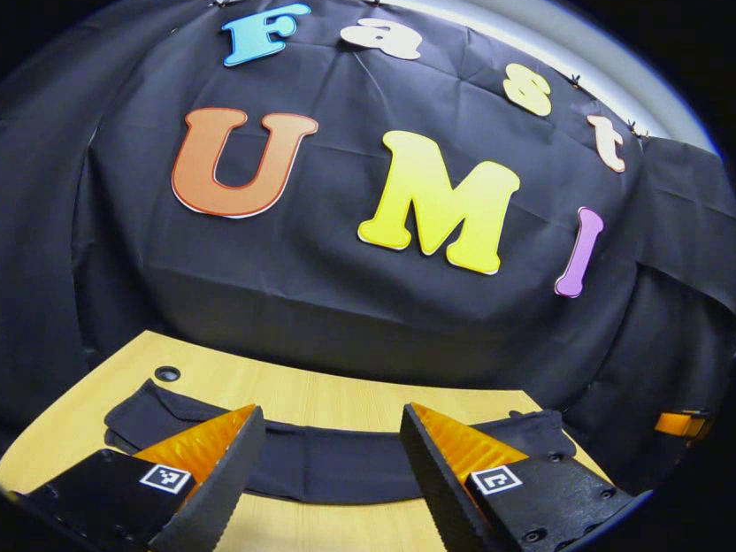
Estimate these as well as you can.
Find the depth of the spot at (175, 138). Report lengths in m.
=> The spot at (175, 138) sits about 0.484m away.
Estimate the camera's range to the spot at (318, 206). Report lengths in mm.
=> About 571mm.
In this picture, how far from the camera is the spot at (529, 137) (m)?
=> 0.626m, roughly.
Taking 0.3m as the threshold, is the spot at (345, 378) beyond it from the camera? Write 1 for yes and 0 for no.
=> 1
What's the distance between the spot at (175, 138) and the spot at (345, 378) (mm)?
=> It's about 793mm.
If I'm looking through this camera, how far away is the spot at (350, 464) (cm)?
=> Close to 33.4cm.
